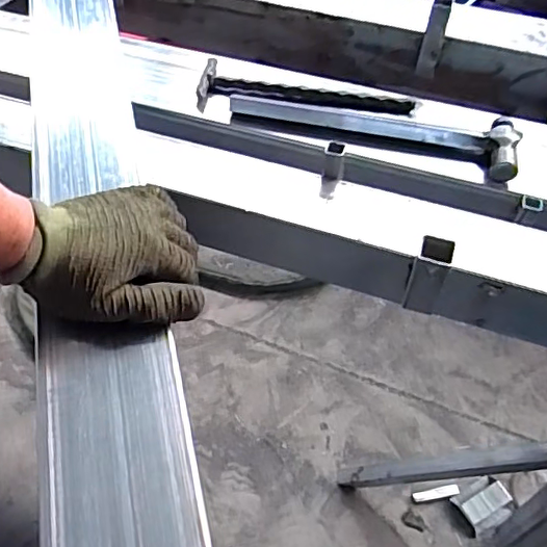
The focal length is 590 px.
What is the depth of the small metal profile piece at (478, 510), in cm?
113.3
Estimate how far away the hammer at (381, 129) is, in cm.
71.5
